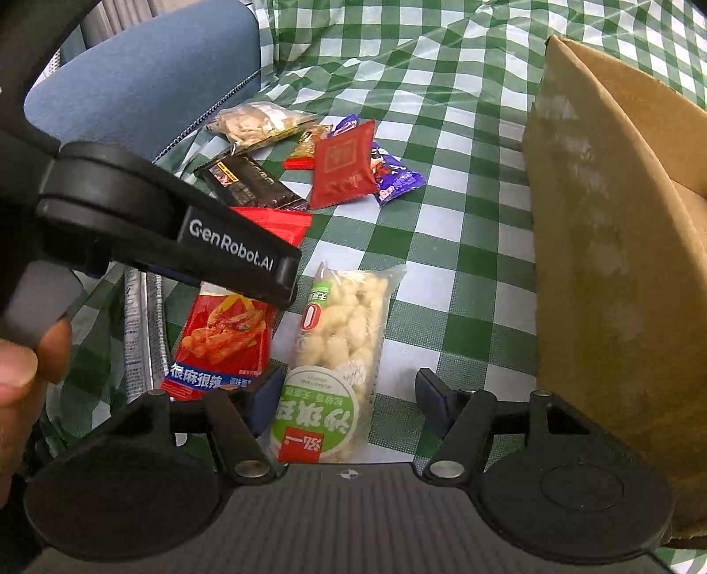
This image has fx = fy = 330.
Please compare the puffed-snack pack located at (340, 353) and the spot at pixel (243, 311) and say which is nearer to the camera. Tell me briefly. Looks like the puffed-snack pack located at (340, 353).
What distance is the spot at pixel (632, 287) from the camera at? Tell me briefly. The spot at pixel (632, 287) sits about 0.088m away.
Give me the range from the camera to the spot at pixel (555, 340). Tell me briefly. Looks like 0.152m.
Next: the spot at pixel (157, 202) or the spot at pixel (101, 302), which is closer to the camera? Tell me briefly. Closer: the spot at pixel (157, 202)
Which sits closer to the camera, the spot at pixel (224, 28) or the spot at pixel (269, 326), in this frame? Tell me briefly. The spot at pixel (269, 326), by the look of it.
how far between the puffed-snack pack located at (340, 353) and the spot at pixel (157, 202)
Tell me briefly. My estimate is 0.090m.
